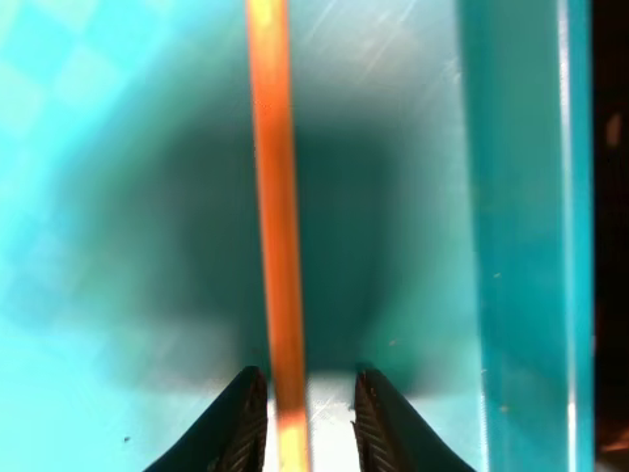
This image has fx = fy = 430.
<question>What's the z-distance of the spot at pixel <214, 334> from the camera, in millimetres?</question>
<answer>Roughly 98 mm.</answer>
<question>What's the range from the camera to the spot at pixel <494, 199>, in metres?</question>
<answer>Approximately 0.087 m.</answer>
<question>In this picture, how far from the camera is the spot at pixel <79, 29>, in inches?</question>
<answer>I'd estimate 3.3 in.</answer>
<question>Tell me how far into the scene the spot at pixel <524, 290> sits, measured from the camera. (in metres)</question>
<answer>That's 0.085 m.</answer>
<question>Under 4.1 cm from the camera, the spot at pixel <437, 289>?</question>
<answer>No</answer>
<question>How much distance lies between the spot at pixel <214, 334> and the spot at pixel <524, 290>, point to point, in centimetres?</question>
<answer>roughly 6.7 cm</answer>
